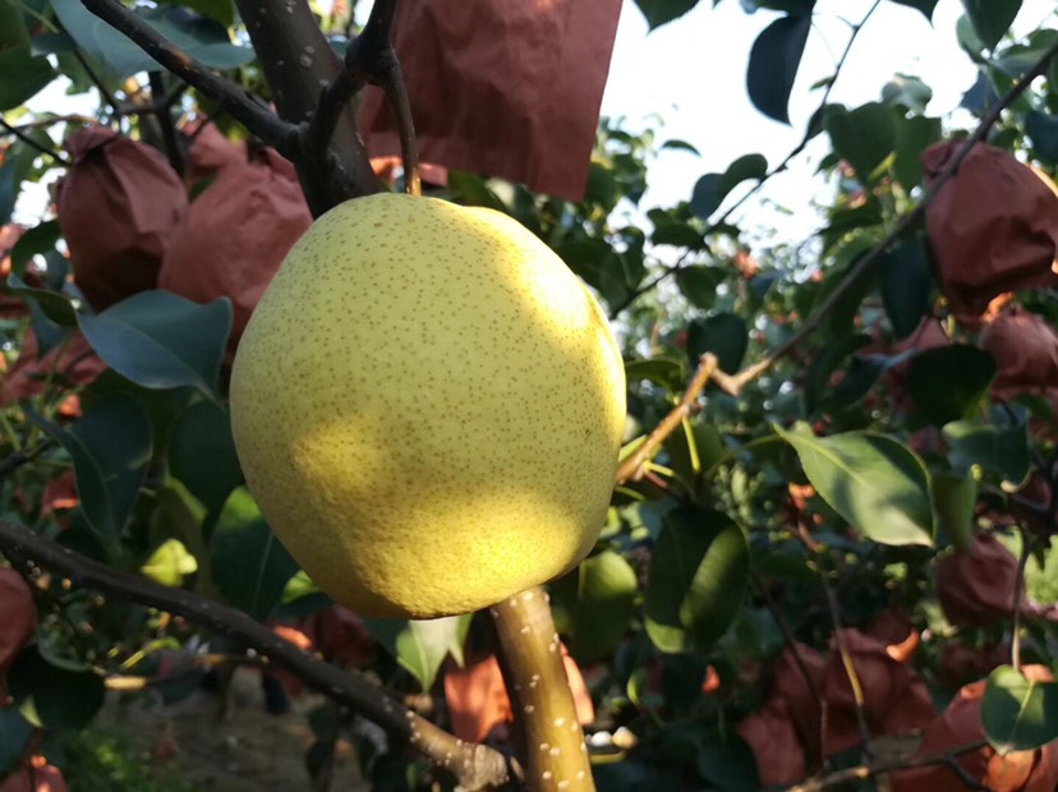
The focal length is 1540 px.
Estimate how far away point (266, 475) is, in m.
0.428
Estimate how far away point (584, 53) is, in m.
0.506
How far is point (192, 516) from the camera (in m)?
0.600
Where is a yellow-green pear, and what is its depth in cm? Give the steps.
Position in the image: (427, 409)
Endpoints: (381, 194), (477, 608)
Span in pixels = sqrt((477 - 381)^2 + (608 - 194)^2) = 425 px
Physical span: about 11.7 cm
Distance from the camera = focal length * physical span / span in pixels = 1540 * 11.7 / 425 = 42.4 cm
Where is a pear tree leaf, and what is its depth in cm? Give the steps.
Position in the image: (868, 483)
Endpoints: (776, 427), (932, 528)
Span in pixels = sqrt((932 - 776)^2 + (528 - 427)^2) = 186 px
Physical span: about 6.6 cm
Distance from the camera = focal length * physical span / span in pixels = 1540 * 6.6 / 186 = 54.6 cm
